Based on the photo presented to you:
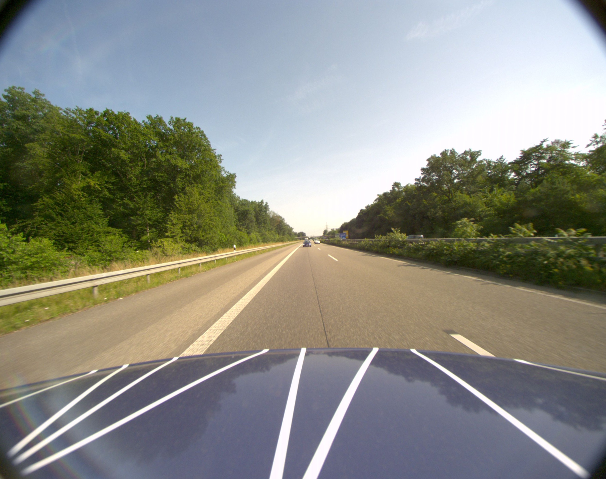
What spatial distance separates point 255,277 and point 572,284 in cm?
1012

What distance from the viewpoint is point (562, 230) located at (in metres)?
26.2

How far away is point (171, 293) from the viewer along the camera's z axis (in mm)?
7298

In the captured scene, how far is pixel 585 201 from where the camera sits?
971 inches

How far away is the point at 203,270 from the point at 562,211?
39.3 meters

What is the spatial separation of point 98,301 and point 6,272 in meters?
17.9

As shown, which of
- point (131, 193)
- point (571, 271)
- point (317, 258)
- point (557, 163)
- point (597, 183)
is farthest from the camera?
point (557, 163)

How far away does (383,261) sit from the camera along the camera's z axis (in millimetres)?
14726

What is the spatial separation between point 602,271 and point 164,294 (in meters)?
12.5

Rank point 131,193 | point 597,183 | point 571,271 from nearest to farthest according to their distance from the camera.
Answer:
point 571,271
point 597,183
point 131,193

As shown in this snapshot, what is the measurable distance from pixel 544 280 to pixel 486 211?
53.7 meters

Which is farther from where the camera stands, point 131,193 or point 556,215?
point 131,193

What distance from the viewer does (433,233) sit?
5501cm

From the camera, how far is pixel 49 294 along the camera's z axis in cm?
487

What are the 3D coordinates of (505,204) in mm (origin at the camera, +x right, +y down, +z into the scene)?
(31847, -5906, 33654)

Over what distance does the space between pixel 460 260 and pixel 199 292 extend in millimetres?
10960

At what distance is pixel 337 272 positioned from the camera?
34.1 ft

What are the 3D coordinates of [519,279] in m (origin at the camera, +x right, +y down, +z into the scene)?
(6.99, 1.22, 6.90)

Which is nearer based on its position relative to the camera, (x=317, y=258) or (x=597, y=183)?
(x=317, y=258)

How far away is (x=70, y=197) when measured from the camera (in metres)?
28.2

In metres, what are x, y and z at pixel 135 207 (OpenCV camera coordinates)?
(-26.50, -5.42, 33.37)

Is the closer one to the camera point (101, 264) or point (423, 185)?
point (101, 264)

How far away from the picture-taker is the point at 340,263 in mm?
14360
